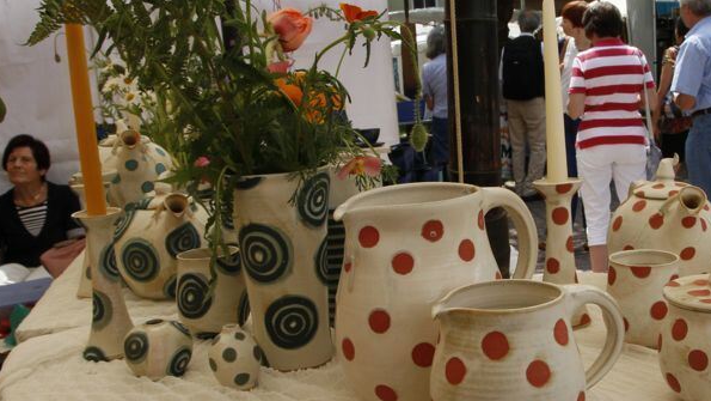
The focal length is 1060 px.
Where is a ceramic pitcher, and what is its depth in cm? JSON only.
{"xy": [412, 280], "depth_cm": 108.6}
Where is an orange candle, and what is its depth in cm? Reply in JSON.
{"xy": [85, 120], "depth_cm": 132.5}
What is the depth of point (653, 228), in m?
1.404
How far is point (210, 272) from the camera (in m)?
1.339
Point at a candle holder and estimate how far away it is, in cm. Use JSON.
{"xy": [104, 289], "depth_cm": 137.3}
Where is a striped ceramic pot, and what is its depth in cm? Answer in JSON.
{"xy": [286, 265], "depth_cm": 124.3}
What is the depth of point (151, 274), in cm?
160.8
